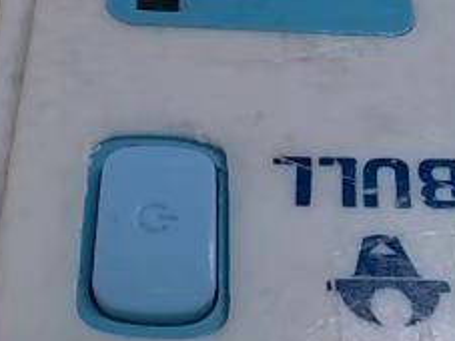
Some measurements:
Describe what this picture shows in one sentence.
A close-up of a scuffed white panel with a light blue rocker switch in a darker blue frame, part of another blue piece at the top, and upside-down dark blue lettering and a logo on the right.

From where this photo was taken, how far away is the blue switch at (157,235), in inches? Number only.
2.8

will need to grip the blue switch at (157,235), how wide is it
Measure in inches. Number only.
0.4

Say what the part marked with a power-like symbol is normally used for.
Turning power on or off.

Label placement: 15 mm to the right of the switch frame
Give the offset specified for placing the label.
15 mm

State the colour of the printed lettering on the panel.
The lettering is dark blue.

